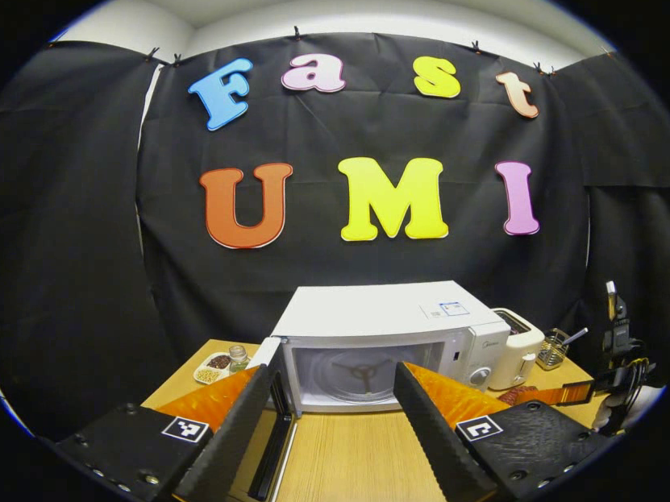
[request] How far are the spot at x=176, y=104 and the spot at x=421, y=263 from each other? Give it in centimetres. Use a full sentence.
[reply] The vector from the spot at x=176, y=104 to the spot at x=421, y=263 has a length of 106.6 cm.
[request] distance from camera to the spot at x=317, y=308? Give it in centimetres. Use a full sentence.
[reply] The camera sees the spot at x=317, y=308 at a depth of 46.8 cm.
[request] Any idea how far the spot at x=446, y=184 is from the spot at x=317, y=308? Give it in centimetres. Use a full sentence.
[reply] Going straight from the spot at x=446, y=184 to the spot at x=317, y=308 covers 59.8 cm.
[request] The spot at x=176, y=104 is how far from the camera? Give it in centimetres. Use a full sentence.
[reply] Looking through the camera, the spot at x=176, y=104 is about 65.1 cm away.
